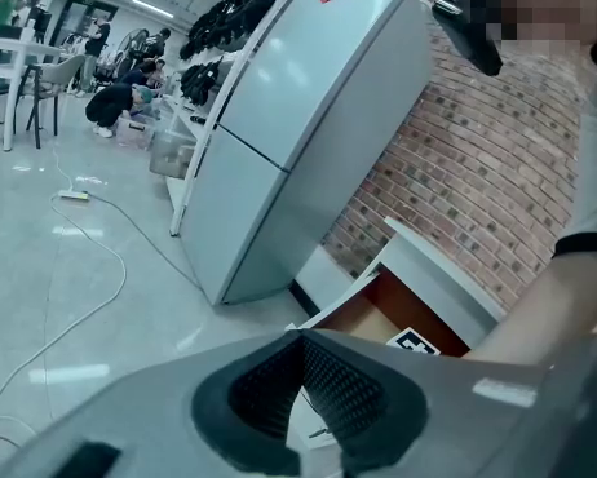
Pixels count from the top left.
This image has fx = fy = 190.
- what depth is the tall white cabinet near x=290, y=118 at
Reply in plain English.
- Estimated at 53.3 cm.
- Depth to the brick wall near x=458, y=167, please. Reply in plain English.
- Roughly 72.2 cm.
- Is the drawer near x=392, y=306 more remote from the camera than pixel x=363, y=248?
- no
- In terms of distance from the camera, by what margin does pixel x=184, y=246 exceed pixel x=447, y=284? Reply in plain English.
- Something like 66.3 cm.
- Is it the case that pixel x=383, y=146 lies farther from the camera than pixel x=318, y=158?
- yes
- What's the camera depth reading for pixel x=375, y=111? Reply in plain English.
- About 64.3 cm.
- camera to pixel x=149, y=129 distance pls
Reply in plain English.
- 166.4 cm from the camera.
